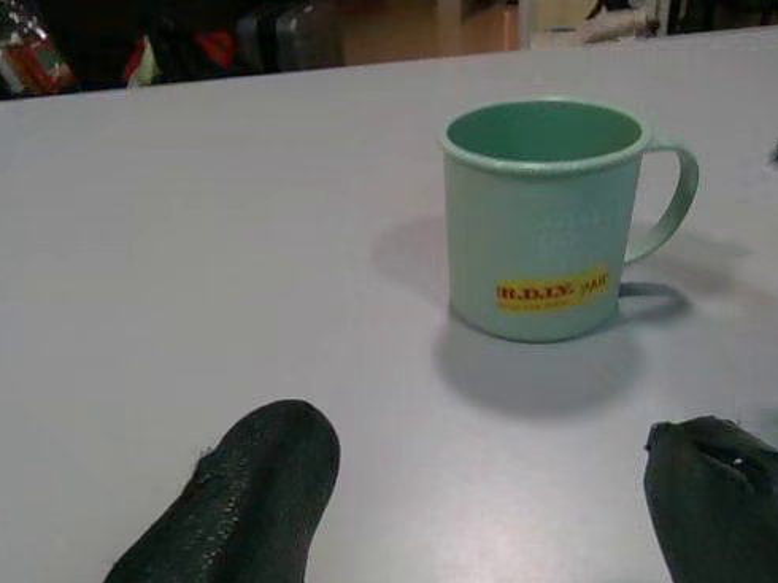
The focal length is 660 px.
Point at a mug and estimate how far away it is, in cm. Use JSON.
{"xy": [554, 213], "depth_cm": 24.3}
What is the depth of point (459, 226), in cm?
27.0
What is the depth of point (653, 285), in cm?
31.8
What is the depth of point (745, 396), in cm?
25.7
